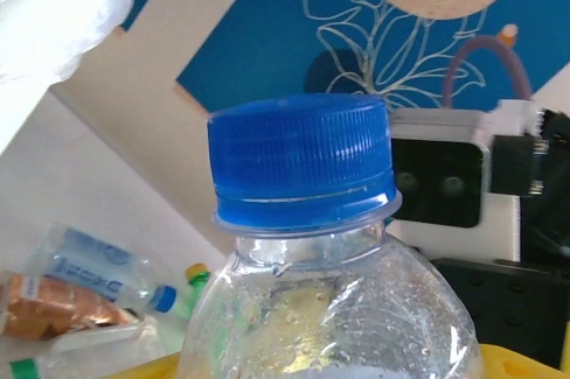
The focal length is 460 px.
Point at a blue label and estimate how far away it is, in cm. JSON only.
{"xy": [87, 261], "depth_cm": 47.9}
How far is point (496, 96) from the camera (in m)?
0.653
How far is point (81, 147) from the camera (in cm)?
67.7
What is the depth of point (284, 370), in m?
0.067
